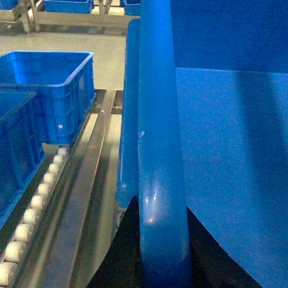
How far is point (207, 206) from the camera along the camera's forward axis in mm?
237

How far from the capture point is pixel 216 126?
28.3 centimetres

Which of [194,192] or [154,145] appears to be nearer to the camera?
[154,145]

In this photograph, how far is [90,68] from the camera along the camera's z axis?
0.87m

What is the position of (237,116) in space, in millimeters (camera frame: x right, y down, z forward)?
(109, -32, 292)

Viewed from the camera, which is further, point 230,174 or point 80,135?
point 80,135

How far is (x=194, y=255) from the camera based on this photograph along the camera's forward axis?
0.07m

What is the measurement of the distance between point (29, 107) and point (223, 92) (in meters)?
0.38

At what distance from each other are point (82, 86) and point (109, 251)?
2.408ft

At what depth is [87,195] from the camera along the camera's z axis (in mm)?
469

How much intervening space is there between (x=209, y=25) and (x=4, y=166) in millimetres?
390

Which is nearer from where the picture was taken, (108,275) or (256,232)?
(108,275)

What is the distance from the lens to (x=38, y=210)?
0.46 meters

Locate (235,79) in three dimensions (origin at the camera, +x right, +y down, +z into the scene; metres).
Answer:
(0.114, -0.082, 0.316)

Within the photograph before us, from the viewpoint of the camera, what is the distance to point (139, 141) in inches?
3.54

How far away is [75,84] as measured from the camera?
2.145 ft

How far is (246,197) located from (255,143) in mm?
67
